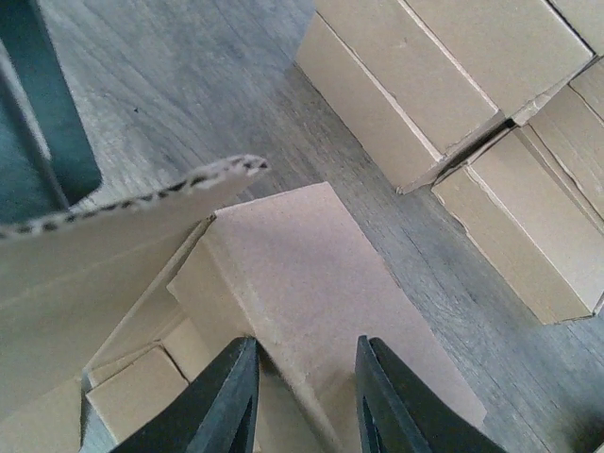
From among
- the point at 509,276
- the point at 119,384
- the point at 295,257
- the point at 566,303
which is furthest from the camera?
the point at 509,276

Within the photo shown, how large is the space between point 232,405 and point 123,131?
10.87 inches

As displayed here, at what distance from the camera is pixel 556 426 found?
1.085 ft

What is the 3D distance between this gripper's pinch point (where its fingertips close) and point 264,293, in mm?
20

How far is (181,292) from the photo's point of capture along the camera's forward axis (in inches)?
4.61

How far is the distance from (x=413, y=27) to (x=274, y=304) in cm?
26.6

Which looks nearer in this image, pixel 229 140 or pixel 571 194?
pixel 229 140

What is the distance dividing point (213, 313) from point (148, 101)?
0.263m

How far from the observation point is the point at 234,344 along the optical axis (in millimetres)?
87

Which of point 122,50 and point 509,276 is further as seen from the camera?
point 509,276

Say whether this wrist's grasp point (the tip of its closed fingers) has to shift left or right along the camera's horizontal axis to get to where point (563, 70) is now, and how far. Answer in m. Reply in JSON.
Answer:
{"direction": "right", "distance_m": 0.161}

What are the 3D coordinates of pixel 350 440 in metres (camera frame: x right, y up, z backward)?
(0.012, -0.052, -0.089)

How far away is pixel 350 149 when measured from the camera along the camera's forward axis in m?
0.369

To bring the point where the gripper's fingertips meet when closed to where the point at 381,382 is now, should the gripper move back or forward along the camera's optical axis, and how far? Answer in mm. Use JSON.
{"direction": "back", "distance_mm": 23}

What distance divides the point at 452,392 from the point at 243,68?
1.107 ft

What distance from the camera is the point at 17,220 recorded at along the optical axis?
2.40 inches

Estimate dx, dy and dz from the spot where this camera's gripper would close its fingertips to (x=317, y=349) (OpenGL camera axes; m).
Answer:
(0.003, 0.002, -0.001)

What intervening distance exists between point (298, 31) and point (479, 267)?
319 mm

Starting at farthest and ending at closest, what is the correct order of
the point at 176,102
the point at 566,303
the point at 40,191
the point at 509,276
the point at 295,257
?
1. the point at 509,276
2. the point at 566,303
3. the point at 176,102
4. the point at 295,257
5. the point at 40,191

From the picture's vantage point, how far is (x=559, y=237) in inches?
13.74

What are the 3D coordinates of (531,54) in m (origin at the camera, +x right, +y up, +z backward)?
(0.148, 0.110, -0.233)

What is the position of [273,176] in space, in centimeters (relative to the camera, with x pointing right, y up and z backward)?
(-2.4, 4.4, -32.5)

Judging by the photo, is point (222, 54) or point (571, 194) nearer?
point (222, 54)

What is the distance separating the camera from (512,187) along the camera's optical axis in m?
0.353

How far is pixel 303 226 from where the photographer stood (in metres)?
0.114

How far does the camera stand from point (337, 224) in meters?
0.123

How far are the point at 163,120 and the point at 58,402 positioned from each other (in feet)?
0.708
